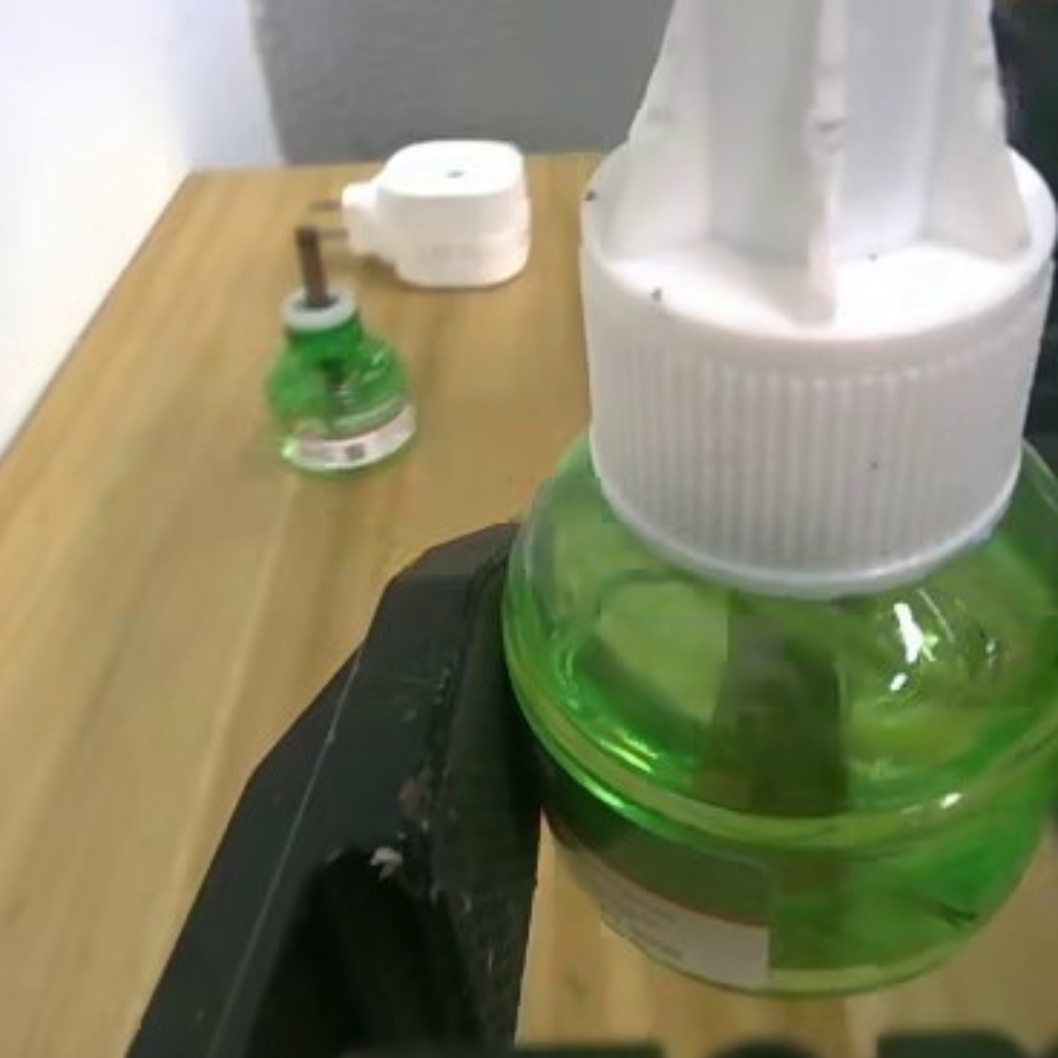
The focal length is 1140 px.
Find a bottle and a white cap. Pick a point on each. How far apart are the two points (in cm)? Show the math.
Bottle: pixel (343, 418), depth ≈ 35.9 cm
White cap: pixel (817, 248), depth ≈ 5.9 cm
Gap in the image plane ≈ 11.6 cm
Depth gap = 35.9 − 5.9 = 30.0 cm
Total distance = √(gap in the image plane² + depth gap²) = √(11.6² + 30.0²) = 32.2 cm
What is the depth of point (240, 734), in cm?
27.8
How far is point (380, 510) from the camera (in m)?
0.350
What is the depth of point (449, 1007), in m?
0.065
